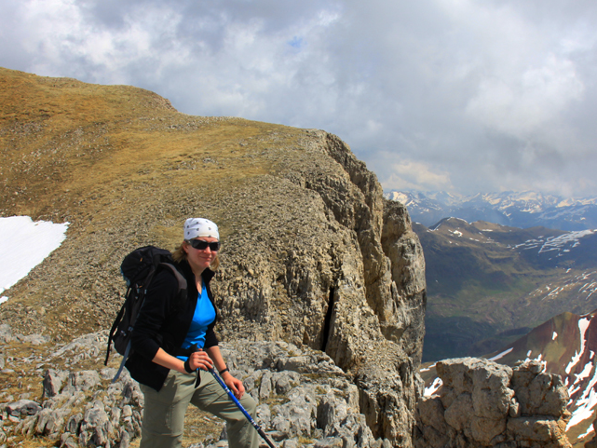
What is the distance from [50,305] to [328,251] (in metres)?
18.6

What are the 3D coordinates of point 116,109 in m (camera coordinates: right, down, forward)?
(-26.72, -16.76, 70.52)

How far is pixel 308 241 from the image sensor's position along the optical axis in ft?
110

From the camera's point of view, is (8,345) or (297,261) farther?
(297,261)

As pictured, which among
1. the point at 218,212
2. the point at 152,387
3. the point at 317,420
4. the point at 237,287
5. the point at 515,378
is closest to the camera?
the point at 152,387

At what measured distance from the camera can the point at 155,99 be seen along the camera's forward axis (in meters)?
79.4

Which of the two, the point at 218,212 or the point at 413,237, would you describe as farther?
the point at 413,237

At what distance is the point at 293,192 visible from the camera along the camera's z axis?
37799 mm

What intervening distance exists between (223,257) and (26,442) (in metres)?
18.7

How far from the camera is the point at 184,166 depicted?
46.1 metres

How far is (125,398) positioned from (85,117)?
60.5m

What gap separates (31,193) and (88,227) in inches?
576

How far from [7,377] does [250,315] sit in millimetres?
14007

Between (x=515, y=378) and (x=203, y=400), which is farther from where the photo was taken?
(x=515, y=378)

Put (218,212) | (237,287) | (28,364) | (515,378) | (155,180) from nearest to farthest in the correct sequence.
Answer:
(28,364), (515,378), (237,287), (218,212), (155,180)

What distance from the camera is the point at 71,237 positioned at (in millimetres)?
37792

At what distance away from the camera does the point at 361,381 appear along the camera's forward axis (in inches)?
1078

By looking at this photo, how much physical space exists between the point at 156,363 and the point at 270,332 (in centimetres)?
2244

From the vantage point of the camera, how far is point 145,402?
7129mm

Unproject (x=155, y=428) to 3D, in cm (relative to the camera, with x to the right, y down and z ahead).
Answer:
(-224, 322, 707)

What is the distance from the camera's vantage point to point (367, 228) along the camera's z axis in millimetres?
43782

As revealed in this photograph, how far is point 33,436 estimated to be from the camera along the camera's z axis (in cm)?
1268

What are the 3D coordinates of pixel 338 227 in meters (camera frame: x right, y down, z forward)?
(3.41, 0.37, 38.06)
